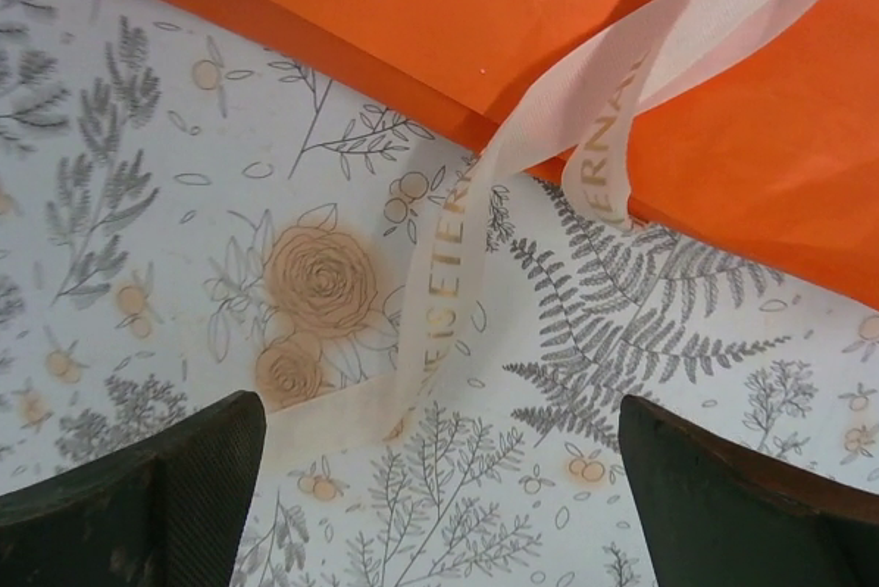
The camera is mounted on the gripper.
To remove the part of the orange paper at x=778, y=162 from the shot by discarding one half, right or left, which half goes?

Right.

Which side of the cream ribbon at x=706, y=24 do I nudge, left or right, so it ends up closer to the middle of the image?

Right.

